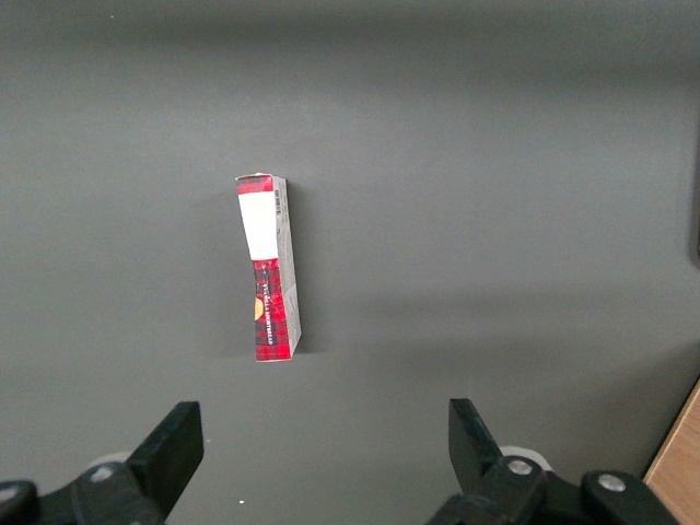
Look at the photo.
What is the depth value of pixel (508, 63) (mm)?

492 mm.

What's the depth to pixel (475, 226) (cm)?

That's 52.8 cm.

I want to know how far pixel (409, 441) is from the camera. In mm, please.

It's roughly 586 mm from the lens.

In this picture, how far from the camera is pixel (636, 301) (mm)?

547 mm from the camera.

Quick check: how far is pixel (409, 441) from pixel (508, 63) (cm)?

Straight line: 49.8 cm.

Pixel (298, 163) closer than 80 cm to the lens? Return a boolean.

true

